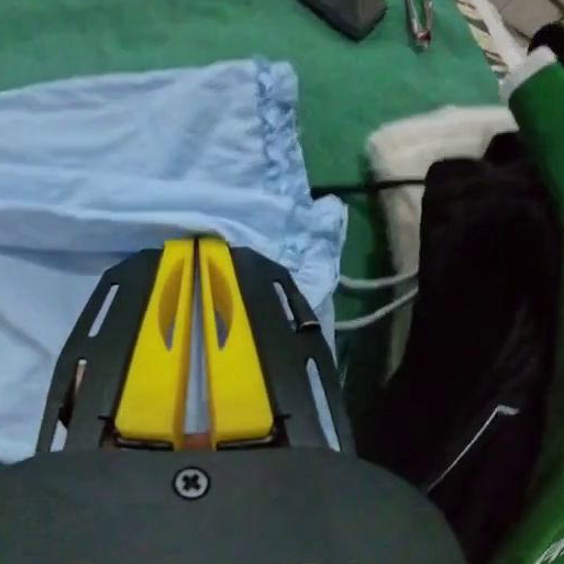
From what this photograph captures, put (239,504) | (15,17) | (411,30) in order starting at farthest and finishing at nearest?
1. (411,30)
2. (15,17)
3. (239,504)

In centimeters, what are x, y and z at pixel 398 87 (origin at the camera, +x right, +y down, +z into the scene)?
(14.6, -21.2, 30.3)

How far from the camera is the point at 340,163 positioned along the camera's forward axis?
278 mm

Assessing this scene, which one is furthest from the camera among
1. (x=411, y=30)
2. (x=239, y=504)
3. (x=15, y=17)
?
(x=411, y=30)

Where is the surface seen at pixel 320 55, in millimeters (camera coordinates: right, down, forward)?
(54, -236, 276)

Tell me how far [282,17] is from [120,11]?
7.11 inches

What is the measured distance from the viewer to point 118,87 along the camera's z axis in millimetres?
200

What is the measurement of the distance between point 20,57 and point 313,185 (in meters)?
0.34

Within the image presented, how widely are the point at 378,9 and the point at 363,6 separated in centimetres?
2.3

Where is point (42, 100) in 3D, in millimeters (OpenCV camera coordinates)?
(-201, -158, 180)

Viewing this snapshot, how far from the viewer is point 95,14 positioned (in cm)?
20.4

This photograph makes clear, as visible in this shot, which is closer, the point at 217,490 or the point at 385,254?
the point at 217,490

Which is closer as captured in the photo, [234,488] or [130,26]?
[234,488]

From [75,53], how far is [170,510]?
1.179ft

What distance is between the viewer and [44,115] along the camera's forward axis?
183 millimetres

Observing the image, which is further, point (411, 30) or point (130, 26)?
point (411, 30)

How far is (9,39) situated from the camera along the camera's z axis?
0.570 ft

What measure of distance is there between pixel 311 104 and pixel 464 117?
0.15 metres

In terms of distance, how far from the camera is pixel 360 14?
0.929 ft

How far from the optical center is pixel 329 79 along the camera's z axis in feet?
0.91

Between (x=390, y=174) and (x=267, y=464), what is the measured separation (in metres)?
0.25

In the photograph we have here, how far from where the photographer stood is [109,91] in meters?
0.20

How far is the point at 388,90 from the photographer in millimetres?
299
